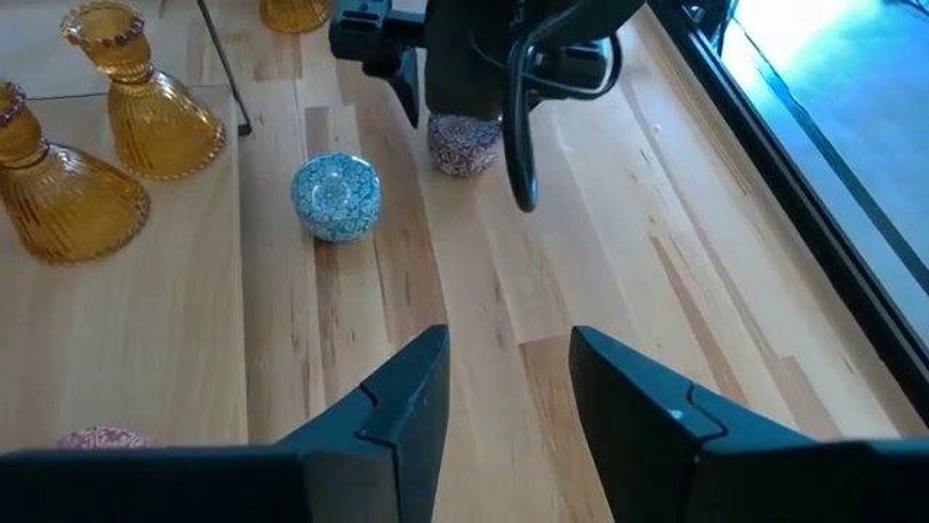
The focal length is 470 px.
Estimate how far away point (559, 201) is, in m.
0.401
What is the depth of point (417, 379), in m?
0.076
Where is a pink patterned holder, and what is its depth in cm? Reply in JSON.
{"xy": [462, 137], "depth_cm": 37.0}
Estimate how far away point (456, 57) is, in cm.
25.3
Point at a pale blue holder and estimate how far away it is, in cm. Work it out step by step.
Position in the image: (337, 182)
Endpoints: (292, 197), (381, 197)
Apparent span = 381 - 292 = 89 px
Real span ~ 6.1 cm
Distance from the camera = focal length * real span / apparent span = 470 * 6.1 / 89 = 32.2 cm
